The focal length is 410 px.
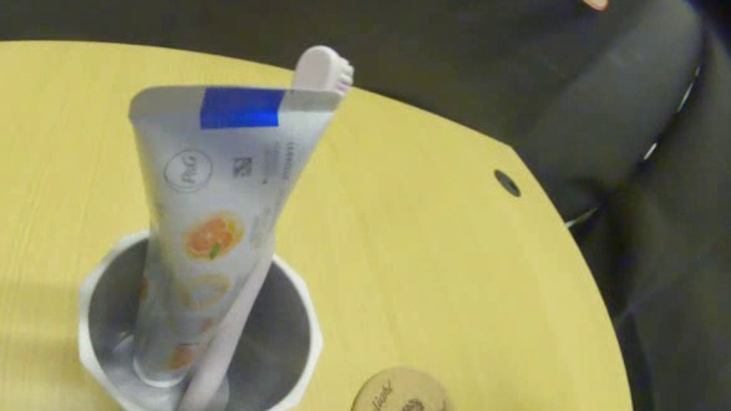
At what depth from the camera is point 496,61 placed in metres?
0.637

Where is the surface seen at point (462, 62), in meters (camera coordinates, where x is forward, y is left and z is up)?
(0.630, -0.187, 0.270)

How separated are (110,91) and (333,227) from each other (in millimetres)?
287

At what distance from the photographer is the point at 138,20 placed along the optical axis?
42.1 cm

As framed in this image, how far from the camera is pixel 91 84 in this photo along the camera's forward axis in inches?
13.66

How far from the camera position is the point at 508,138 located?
829mm

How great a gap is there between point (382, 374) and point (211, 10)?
512 millimetres

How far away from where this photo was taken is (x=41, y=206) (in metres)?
0.219

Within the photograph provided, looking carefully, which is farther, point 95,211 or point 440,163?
point 440,163

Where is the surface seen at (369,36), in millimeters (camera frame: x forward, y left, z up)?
(554, -31, 282)

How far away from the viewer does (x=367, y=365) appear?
0.930ft

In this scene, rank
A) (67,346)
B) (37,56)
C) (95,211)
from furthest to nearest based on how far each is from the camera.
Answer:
1. (37,56)
2. (95,211)
3. (67,346)

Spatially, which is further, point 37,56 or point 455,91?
point 455,91

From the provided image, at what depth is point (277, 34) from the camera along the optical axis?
0.512 meters

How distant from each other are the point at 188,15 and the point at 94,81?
0.174 meters

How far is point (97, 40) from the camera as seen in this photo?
41.7cm

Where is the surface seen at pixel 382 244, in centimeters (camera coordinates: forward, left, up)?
(38.7, -1.7, -4.2)

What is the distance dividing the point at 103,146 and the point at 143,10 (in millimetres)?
271

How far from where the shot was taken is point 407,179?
1.636ft

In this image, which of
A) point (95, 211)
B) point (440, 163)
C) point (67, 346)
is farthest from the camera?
point (440, 163)

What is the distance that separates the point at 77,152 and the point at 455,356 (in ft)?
1.298

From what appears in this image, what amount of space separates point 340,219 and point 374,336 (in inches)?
5.07
